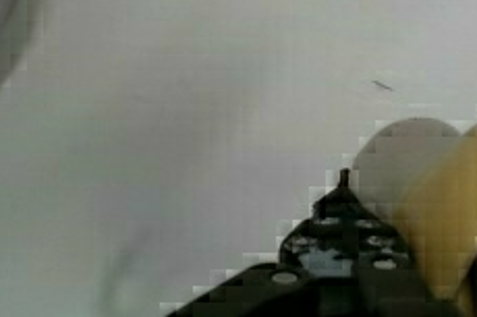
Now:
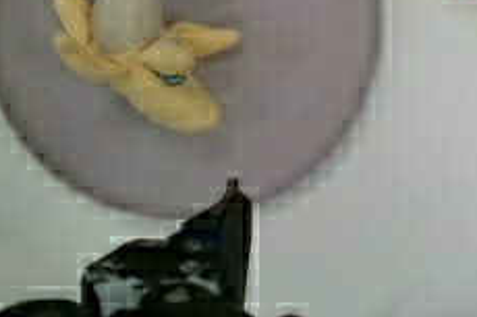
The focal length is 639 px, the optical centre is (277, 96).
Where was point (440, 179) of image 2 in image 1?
out of view
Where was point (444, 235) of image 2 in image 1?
out of view
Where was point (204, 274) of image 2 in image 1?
on the gripper
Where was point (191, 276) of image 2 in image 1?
on the gripper
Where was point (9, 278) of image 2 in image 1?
out of view
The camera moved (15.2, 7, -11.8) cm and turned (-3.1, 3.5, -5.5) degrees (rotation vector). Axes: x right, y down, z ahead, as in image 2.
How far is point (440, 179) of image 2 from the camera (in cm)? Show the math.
Match in image 1: out of view, so can't triangulate
Estimated depth ≈ 41.6 cm
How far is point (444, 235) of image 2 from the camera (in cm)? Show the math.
Match in image 1: out of view, so can't triangulate
Estimated depth ≈ 41.5 cm
